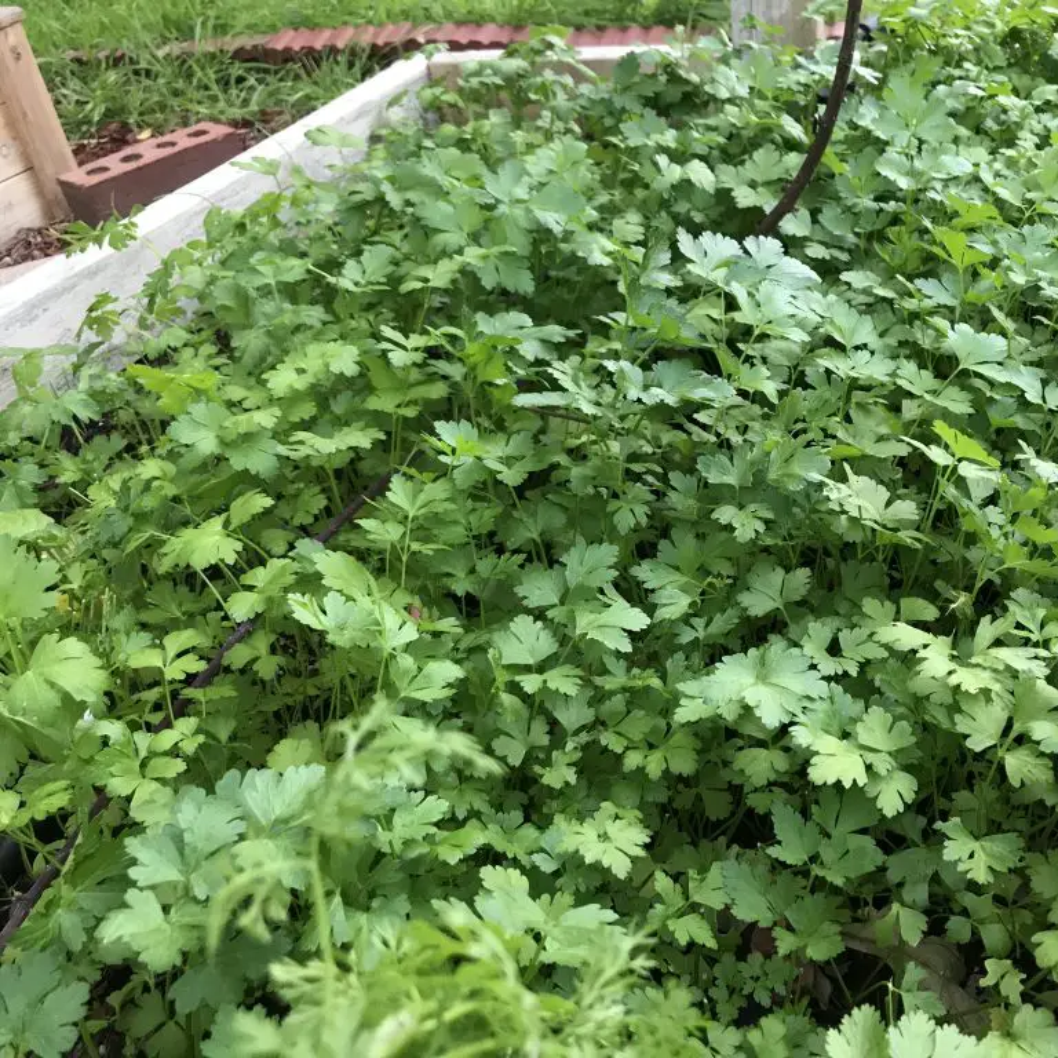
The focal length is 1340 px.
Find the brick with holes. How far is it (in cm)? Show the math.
Location: (149, 170)
Endpoints: (68, 200), (240, 132)
Size in pixels = sqrt((240 - 68)**2 + (200 - 132)**2) = 185 px
Actual size ~ 18.4 cm
Distance = focal length * actual size / size in pixels = 1340 * 18.4 / 185 = 133.3 cm
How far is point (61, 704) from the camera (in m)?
0.672
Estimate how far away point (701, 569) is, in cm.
77.5
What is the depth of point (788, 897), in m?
0.676
